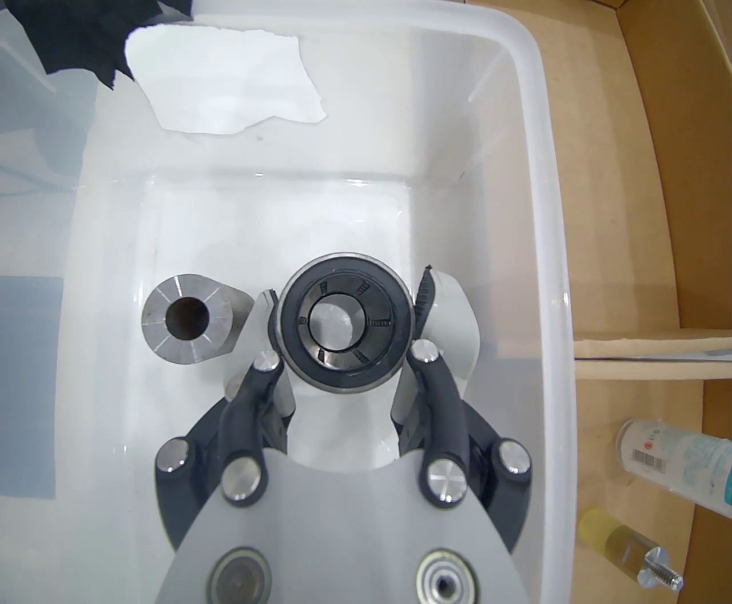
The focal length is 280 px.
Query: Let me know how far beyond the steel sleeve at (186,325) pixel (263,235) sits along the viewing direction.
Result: About 5.2cm
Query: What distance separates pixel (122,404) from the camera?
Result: About 15.0cm
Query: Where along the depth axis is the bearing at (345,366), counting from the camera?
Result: About 9.7cm
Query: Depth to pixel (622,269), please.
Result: About 18.8cm
